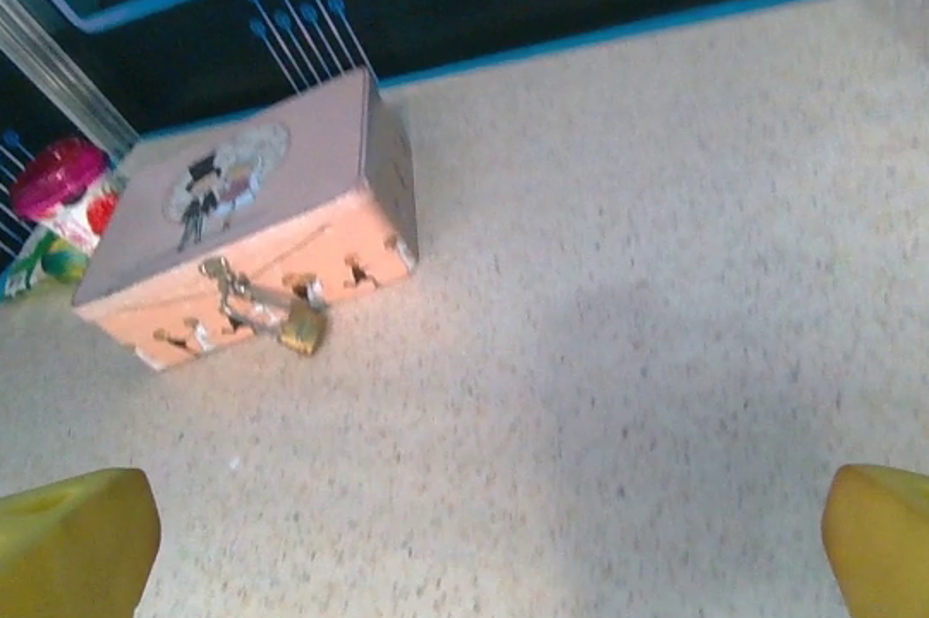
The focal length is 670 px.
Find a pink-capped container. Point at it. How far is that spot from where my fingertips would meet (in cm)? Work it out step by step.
Where the fingertips would meet: at (488, 502), depth: about 9.3 cm
Pink-capped container: at (66, 189), depth: about 60.6 cm
Forward = object depth - fingertip depth = 60.6 - 9.3 = 51.3 cm
Right of the fingertips: about -37.6 cm
Down from the fingertips: about -9.2 cm
Straight-line distance = sqrt(forward^2 + right^2 + down^2) = sqrt(51.3^2 + (-37.6)^2 + (-9.2)^2) = 64.3 cm
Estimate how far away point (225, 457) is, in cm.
44.2
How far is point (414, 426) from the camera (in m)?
0.40
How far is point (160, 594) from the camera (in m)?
0.39
